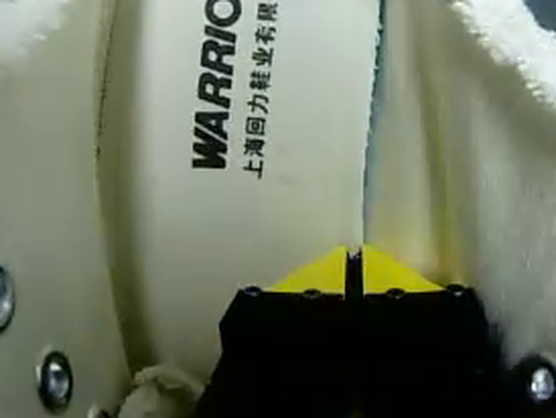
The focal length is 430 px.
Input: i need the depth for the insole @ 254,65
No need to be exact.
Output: Approximately 0.09 m.
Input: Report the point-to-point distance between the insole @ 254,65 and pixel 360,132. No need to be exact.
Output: Approximately 0.03 m.
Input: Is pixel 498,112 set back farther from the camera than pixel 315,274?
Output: No.
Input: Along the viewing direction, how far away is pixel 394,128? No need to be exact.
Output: Approximately 0.09 m.
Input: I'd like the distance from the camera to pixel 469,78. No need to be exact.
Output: Approximately 0.07 m.
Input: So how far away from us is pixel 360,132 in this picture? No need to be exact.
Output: Approximately 0.09 m.
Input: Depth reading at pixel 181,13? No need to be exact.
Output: Approximately 0.09 m.
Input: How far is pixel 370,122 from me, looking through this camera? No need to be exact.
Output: Approximately 0.09 m.
